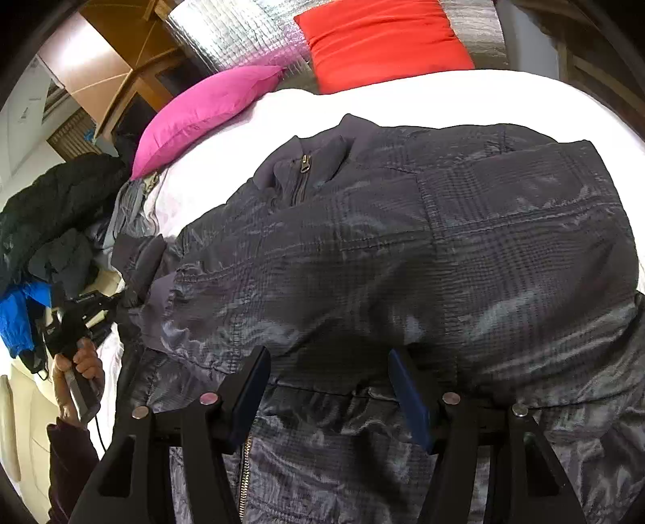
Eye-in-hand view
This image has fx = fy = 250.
Where in the image can you see a dark grey checked jacket? Don't guess: give "null" if it isn't shown. Answer: x=403, y=250
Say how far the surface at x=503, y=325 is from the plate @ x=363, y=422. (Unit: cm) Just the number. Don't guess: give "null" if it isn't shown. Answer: null
Depth of the white bedspread @ x=443, y=96 from the viewer? (Unit: cm) Just the number. Don't guess: give "null" if it isn't shown. Answer: 23.3
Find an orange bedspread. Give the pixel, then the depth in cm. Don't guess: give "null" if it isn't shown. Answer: null
how far is it the surface at x=404, y=216 to the surface at x=242, y=404
(Unit: cm) Just the number. Answer: 11.6
